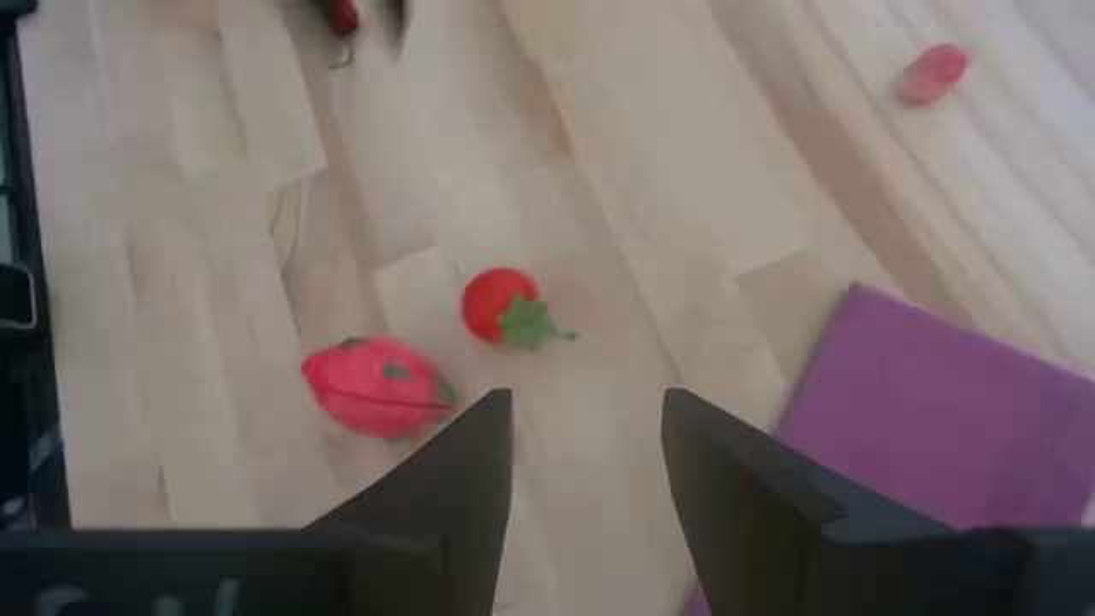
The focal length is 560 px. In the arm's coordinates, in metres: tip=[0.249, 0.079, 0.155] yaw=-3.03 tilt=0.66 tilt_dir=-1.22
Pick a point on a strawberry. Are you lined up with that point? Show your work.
Strawberry: pixel (502, 307)
Spot straight below the gripper: (628, 442)
Gap right in the picture ≈ -0.057 m
Gap up in the picture ≈ 0.063 m
Picture right, in the arm's axes = (cos(yaw), sin(yaw)) = (cos(-3.03), sin(-3.03)) = (-0.994, -0.111)
Picture up, in the arm's axes = (-sin(yaw), cos(yaw)) = (0.111, -0.994)
Move = gap right × picture right + gap up × picture up = -0.057 × (-0.994, -0.111) + 0.063 × (0.111, -0.994) = (0.064, -0.056) m
Target = tip + move = (0.249, 0.079) + (0.064, -0.056) = (0.313, 0.023) m
Distance to move = √(0.064² + (-0.056)²) = 0.085 m
Lined up (within 0.02 m)? 0.085 ≥ 0.02, so no
